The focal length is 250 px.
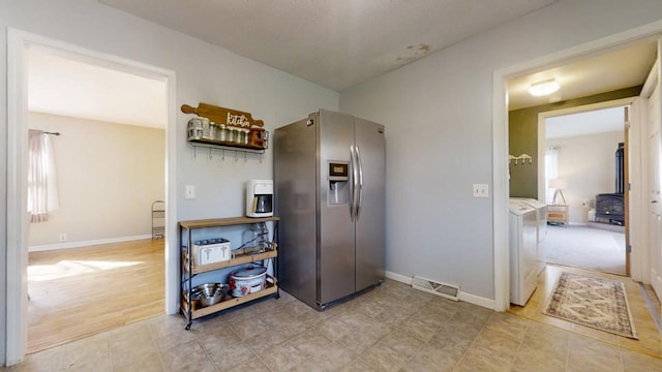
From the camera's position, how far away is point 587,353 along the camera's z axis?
1.64m

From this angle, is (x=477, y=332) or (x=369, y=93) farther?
(x=369, y=93)

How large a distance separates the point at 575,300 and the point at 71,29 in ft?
15.8

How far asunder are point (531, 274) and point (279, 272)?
8.59ft

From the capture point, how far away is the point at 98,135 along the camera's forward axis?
497cm

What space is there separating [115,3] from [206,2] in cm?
68

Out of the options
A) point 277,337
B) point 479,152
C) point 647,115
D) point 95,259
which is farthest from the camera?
point 95,259

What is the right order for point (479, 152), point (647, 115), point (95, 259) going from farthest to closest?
point (95, 259) → point (647, 115) → point (479, 152)

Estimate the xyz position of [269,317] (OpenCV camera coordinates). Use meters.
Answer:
(-0.53, 1.13, 2.15)

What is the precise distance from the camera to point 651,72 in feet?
8.17

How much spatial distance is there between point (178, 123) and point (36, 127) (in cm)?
446

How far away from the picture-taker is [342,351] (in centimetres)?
169

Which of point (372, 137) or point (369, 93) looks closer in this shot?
point (372, 137)

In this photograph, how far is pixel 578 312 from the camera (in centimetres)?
218

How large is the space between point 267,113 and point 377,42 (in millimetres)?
1367

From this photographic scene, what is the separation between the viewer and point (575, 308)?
88.7 inches

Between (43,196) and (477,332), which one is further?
(43,196)

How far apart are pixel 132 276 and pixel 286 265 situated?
213cm

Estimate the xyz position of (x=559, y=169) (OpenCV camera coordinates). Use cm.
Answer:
(675, -47, 741)

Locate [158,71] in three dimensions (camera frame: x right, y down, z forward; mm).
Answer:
(-1472, -977, 2143)

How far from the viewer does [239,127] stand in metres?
2.52

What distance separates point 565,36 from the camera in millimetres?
1894

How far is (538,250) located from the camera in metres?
2.86
